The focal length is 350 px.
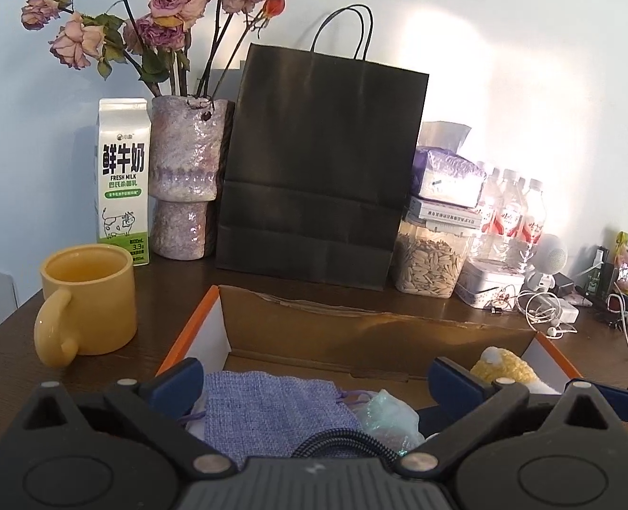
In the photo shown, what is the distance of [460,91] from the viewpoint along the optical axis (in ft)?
1.75

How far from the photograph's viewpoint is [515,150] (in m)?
0.57

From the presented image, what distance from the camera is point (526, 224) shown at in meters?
0.57

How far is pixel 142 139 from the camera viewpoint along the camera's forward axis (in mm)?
404

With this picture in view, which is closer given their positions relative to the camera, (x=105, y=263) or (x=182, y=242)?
(x=105, y=263)

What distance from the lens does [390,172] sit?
0.47 metres

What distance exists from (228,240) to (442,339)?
317 mm

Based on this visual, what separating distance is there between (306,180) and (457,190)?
0.21 metres

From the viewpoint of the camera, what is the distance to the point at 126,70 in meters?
0.50

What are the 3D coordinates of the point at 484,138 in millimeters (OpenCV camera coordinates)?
(305, -214, 560)

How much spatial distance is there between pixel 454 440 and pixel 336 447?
4.86 inches

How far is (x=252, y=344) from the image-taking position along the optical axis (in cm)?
31.4

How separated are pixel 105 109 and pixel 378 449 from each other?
1.556 ft

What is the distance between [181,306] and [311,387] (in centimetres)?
22.8

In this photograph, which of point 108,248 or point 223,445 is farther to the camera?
point 108,248

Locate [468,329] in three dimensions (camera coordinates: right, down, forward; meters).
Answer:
(0.147, 0.070, 0.308)

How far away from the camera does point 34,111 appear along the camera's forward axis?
0.50 m

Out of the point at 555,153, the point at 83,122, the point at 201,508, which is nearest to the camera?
the point at 201,508

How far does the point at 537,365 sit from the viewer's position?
0.29m

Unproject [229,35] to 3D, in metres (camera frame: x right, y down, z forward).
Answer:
(-0.134, -0.351, 0.474)

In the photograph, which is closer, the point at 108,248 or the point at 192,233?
the point at 108,248

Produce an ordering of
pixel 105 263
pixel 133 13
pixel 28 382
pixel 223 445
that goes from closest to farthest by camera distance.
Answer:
pixel 223 445 → pixel 28 382 → pixel 105 263 → pixel 133 13

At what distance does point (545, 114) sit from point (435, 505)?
0.73 m
